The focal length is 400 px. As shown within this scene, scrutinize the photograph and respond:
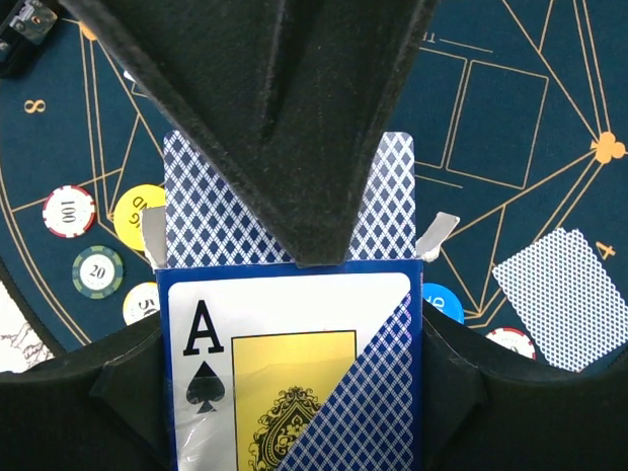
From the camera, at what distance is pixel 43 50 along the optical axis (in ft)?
1.059

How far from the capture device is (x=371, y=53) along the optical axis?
7.4cm

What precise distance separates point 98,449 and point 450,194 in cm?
27.4

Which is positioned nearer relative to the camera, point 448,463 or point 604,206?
point 448,463

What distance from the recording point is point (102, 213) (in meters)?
0.309

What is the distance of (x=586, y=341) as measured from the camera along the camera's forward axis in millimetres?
280

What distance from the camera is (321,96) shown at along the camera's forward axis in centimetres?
7.5

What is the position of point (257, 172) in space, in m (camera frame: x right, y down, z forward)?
(-0.011, -0.012, 0.079)

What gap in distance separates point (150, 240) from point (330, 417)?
0.205ft

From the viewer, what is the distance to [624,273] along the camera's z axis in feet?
0.928

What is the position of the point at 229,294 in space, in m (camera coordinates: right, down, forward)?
(-0.020, 0.014, 0.096)

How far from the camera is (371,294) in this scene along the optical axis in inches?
3.85

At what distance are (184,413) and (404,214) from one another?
7.3cm

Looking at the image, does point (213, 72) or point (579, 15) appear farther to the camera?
point (579, 15)

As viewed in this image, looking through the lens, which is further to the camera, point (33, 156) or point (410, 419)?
point (33, 156)

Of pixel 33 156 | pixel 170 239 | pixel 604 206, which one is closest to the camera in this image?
pixel 170 239

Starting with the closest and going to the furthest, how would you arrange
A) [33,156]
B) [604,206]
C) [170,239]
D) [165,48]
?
[165,48] < [170,239] < [604,206] < [33,156]

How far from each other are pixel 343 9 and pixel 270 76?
1.7 centimetres

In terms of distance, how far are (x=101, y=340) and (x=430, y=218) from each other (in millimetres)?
247

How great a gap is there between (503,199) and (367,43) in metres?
0.256

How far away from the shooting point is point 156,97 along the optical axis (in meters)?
0.064

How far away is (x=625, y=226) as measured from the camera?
28.6cm

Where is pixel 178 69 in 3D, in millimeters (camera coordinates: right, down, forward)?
(-22, -27, 65)
